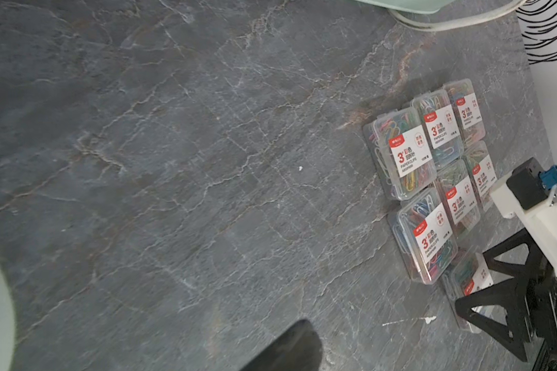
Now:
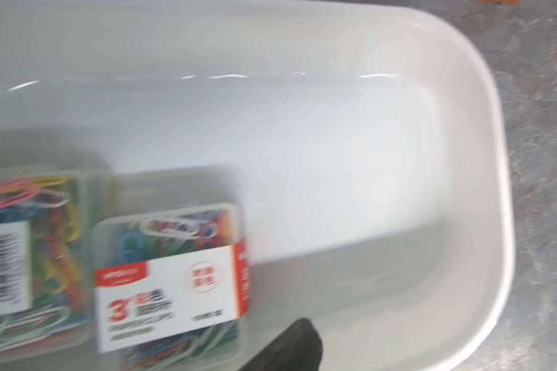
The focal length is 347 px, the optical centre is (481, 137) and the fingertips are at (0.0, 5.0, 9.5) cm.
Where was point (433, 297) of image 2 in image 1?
out of view
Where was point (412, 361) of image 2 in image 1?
out of view
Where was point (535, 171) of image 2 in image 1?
[148, 155]
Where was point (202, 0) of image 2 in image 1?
out of view
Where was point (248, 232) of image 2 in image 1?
out of view
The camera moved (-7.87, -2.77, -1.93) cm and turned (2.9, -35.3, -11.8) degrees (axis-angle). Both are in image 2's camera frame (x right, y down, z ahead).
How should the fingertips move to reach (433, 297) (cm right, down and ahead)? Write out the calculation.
Same point in image 1: out of view, so can't triangulate
Depth by eye ≈ 21.2 cm
Right of the camera ≈ -2.9 cm
Down from the camera ≈ 9.2 cm
Offset = (right, down, depth) - fingertips = (-2.9, 9.2, 21.2) - (0.0, 5.0, 9.5) = (-2.9, 4.2, 11.7) cm
Between the fingers? no
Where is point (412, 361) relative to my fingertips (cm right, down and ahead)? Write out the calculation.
Same point in image 1: out of view, so can't triangulate
Depth by eye ≈ 16.4 cm
Right of the camera ≈ -3.2 cm
Down from the camera ≈ 10.0 cm
Offset = (right, down, depth) - fingertips = (-3.2, 10.0, 16.4) - (0.0, 5.0, 9.5) = (-3.2, 5.0, 6.9) cm
Between the fingers? no
